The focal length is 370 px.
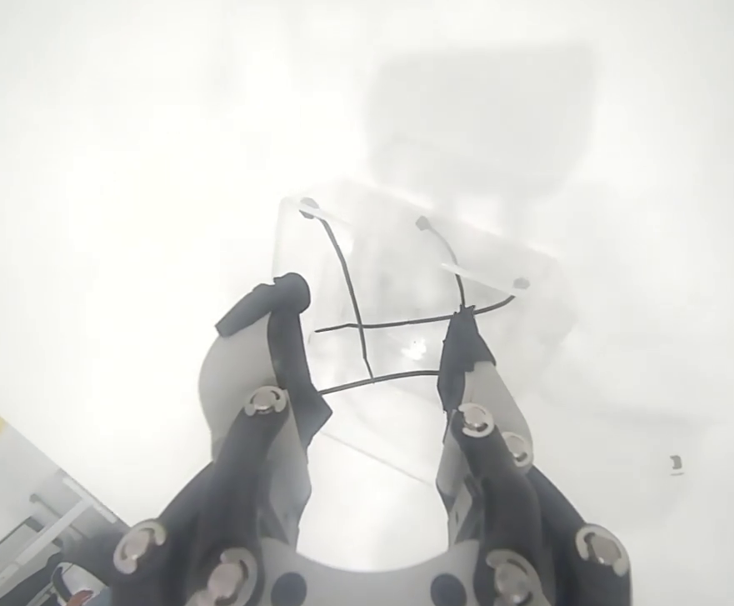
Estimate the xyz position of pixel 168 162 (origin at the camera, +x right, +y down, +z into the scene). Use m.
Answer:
(-0.094, -0.065, 0.185)

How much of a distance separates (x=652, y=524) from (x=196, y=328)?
10.41 inches

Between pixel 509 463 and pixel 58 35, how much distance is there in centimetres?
25.0

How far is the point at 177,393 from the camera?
0.851 feet

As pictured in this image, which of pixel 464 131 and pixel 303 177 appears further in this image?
pixel 303 177

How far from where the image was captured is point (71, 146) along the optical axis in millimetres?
202

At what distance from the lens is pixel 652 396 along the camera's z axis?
14.6cm

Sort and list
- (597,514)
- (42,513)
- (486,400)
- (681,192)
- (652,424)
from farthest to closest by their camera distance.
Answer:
(42,513)
(597,514)
(652,424)
(681,192)
(486,400)

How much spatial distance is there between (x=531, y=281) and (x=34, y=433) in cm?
47.3

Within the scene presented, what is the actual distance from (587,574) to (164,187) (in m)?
0.22

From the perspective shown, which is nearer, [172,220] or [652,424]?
[652,424]

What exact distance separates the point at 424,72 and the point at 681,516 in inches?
8.68

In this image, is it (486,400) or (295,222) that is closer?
(486,400)

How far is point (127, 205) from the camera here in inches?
8.07

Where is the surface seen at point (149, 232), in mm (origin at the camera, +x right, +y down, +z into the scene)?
(-117, -37, 206)

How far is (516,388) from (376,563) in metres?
0.20

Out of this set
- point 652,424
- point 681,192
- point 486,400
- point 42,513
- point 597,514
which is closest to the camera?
point 486,400

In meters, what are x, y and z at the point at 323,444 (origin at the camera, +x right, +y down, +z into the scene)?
(-0.027, 0.091, 0.230)

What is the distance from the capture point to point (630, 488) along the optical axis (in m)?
0.17

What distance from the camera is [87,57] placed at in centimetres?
17.8

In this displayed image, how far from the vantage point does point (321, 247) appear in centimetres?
17.3

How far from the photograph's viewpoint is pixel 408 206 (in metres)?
0.15

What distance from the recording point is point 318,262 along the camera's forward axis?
0.579 feet
